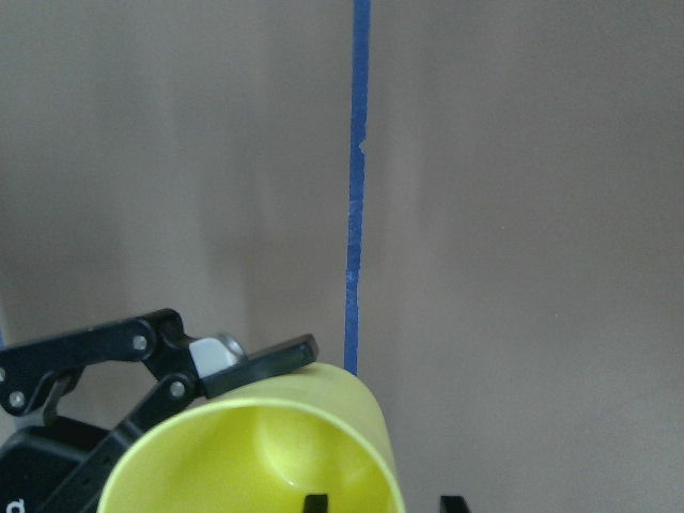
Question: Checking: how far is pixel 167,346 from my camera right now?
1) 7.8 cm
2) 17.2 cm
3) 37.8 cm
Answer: 2

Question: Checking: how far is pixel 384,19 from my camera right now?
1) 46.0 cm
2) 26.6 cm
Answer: 2

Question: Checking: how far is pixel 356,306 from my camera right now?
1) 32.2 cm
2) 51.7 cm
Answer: 1

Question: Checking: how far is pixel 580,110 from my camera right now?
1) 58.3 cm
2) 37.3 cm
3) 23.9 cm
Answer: 3

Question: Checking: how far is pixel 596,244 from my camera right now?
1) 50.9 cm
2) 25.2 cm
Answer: 2

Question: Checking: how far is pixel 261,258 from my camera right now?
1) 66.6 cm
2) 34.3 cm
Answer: 2

